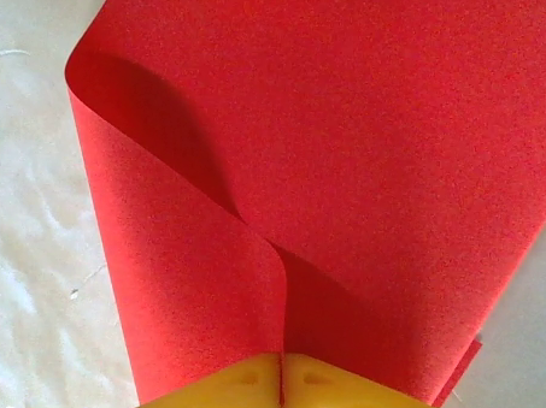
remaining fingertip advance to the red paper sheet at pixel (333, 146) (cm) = 1.5
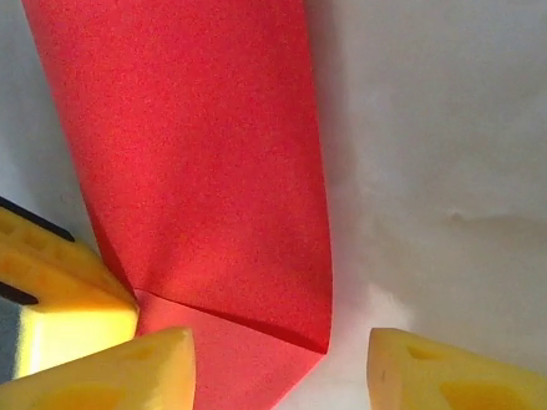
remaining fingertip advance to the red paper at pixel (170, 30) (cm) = 5.7
